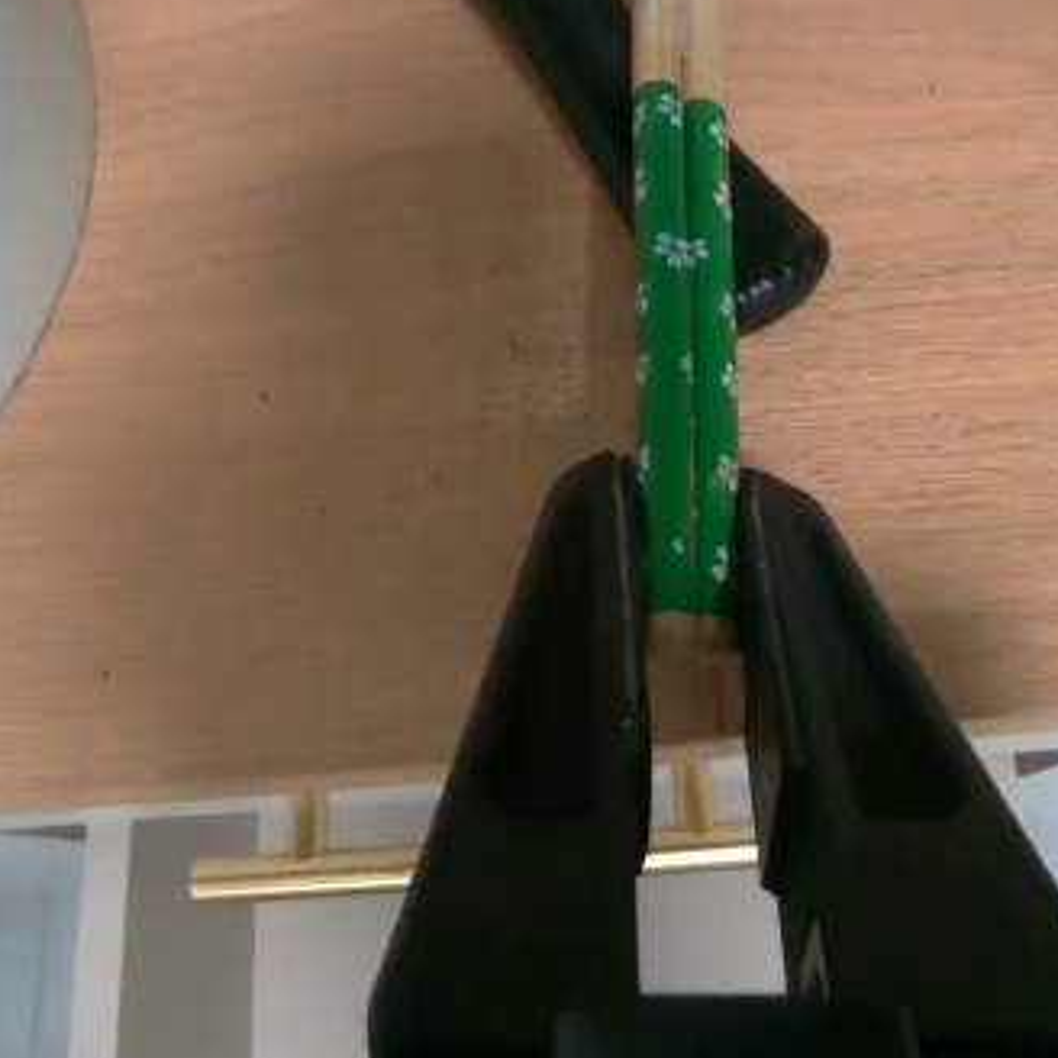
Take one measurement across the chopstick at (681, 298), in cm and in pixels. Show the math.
Actual span ≈ 1.2 cm
Endpoints: (640, 299), (733, 297)
Span in the image = √((733 - 640)² + (299 - 297)²) = 93 px
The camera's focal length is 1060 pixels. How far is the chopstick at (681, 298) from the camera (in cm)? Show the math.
Distance from the camera = focal length × actual span / span in the image = 1060 × 1.2 / 93 = 13.7 cm
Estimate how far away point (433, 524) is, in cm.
14.9
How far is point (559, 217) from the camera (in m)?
0.16
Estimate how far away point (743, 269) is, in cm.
14.6
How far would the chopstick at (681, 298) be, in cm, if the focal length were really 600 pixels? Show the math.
Distance from the camera = focal length × actual span / span in the image = 600 × 1.2 / 93 = 7.7 cm
